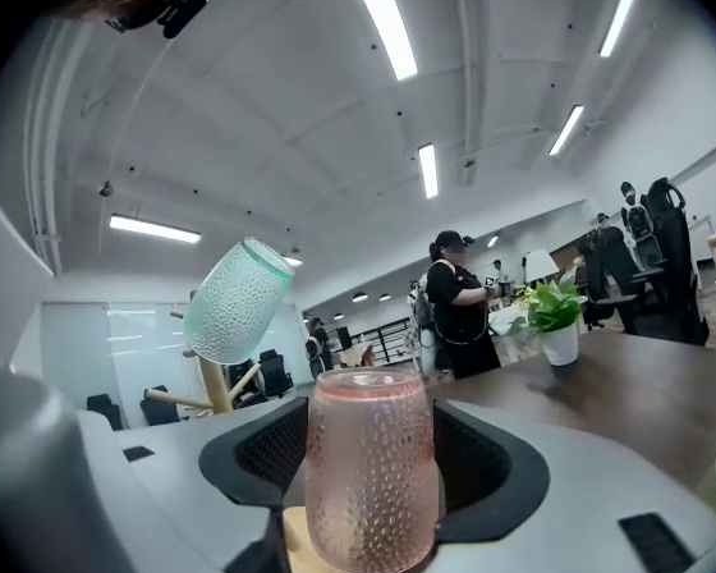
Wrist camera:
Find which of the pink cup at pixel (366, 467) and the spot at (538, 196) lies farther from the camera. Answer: The spot at (538, 196) is further away.
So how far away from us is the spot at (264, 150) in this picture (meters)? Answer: Maybe 2.286 meters.
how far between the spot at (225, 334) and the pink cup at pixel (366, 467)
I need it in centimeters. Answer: Somewhere around 14.7 centimeters.
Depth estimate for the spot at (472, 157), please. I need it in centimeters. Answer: 292.1 centimeters or so.
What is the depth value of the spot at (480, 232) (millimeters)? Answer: Looks like 3680 millimeters.
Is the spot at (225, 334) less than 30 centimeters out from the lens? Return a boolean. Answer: true
